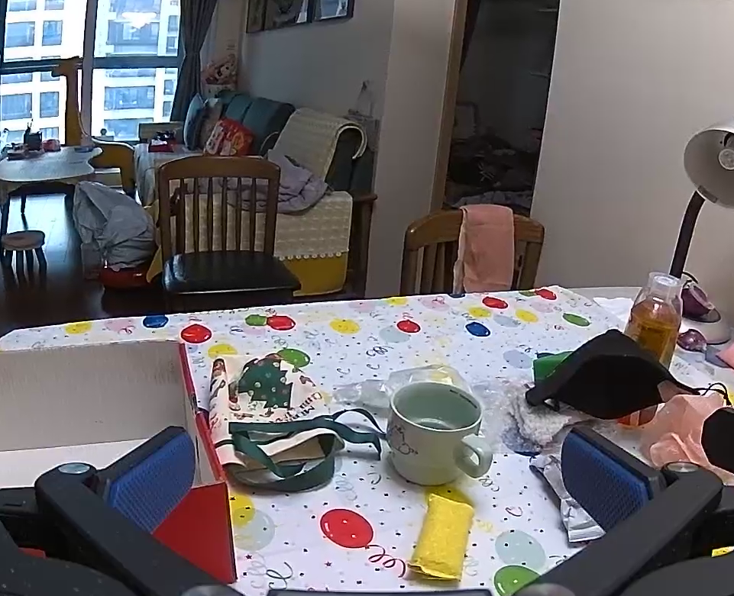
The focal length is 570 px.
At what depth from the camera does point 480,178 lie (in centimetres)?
376.3

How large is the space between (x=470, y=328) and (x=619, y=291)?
42.7 centimetres

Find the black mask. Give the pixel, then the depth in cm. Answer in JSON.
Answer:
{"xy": [607, 386], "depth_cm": 58.3}

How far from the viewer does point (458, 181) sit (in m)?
3.793

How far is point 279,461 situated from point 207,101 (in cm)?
420.0

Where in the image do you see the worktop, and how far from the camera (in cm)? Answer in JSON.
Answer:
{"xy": [355, 336], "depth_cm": 79.6}

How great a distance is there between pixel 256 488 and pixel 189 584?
1.497ft

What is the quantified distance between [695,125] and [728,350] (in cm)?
51.1

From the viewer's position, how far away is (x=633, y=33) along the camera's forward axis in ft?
3.731

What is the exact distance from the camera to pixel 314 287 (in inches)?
90.48

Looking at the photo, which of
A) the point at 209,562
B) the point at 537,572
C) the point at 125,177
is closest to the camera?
the point at 209,562

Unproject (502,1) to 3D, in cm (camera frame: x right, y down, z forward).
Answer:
(97.2, -215.9, 367.7)

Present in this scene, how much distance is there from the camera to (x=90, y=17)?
401.8cm

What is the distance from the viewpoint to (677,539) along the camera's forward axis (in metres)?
0.069

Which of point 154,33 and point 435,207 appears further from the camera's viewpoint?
point 154,33

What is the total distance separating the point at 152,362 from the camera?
50.8cm

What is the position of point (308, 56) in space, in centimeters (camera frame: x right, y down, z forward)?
(-33.7, -136.5, 303.1)

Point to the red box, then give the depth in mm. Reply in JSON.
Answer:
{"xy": [42, 436], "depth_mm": 483}

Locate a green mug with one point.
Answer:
[435, 432]

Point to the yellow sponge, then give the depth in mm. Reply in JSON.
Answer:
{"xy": [443, 535], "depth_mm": 431}

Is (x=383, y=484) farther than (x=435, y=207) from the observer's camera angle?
No

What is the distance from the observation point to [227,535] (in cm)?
36.4
